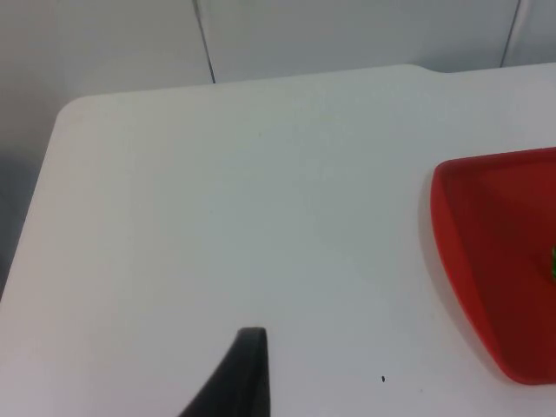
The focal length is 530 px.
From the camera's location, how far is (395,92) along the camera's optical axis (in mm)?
696

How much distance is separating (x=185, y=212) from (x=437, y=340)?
30.0 cm

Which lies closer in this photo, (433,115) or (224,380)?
(224,380)

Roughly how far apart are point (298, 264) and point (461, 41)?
1.282 feet

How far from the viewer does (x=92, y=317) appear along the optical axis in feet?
1.74

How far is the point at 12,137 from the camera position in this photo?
31.41 inches

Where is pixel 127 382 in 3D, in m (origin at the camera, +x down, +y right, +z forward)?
(0.149, -0.139, 0.485)

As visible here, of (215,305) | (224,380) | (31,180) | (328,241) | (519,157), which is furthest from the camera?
(31,180)

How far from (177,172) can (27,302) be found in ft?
0.71

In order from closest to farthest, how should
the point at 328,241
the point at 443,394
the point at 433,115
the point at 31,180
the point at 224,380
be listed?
the point at 224,380
the point at 443,394
the point at 328,241
the point at 433,115
the point at 31,180

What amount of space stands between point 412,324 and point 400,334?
0.049 feet

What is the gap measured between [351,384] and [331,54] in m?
0.44

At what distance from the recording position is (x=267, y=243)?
0.57 metres

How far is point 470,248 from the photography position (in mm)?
533

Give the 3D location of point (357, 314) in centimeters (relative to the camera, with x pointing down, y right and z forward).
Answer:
(9.2, 7.2, 50.8)

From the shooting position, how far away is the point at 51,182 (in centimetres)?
64.9

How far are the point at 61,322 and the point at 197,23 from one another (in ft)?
1.27

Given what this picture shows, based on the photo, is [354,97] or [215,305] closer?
[215,305]

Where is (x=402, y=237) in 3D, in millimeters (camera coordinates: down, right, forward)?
(21, 127, 557)

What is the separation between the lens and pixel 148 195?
2.045 ft

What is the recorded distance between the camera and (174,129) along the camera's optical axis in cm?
68.9

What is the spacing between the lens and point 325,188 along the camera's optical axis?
23.90 inches
